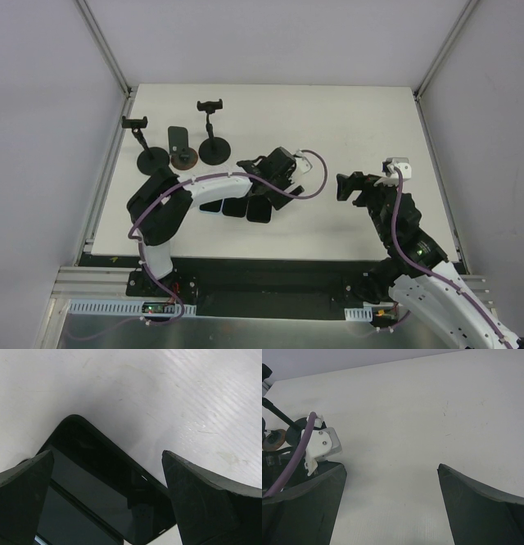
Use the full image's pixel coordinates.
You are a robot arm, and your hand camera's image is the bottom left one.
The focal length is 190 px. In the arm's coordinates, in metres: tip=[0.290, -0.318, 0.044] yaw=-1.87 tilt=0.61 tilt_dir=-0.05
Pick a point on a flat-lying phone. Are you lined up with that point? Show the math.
Flat-lying phone: at (98, 497)
Spot straight below the gripper: (111, 445)
Offset right in the image: about -0.013 m
Offset up in the image: about -0.059 m
Image right, in the arm's axes = (cos(yaw), sin(yaw)) = (cos(-1.87), sin(-1.87)) = (-0.295, -0.956)
Image up, in the arm's axes = (-sin(yaw), cos(yaw)) = (0.956, -0.295)
Move = offset right * image right + offset up * image up = -0.013 * (-0.295, -0.956) + (-0.059) * (0.956, -0.295) = (-0.053, 0.030) m
New position = tip + move = (0.290, -0.318) + (-0.053, 0.030) = (0.237, -0.288) m
Length of the move = sqrt((-0.053)^2 + 0.030^2) = 0.061 m
Lined up (within 0.02 m)? 0.061 >= 0.02, so no
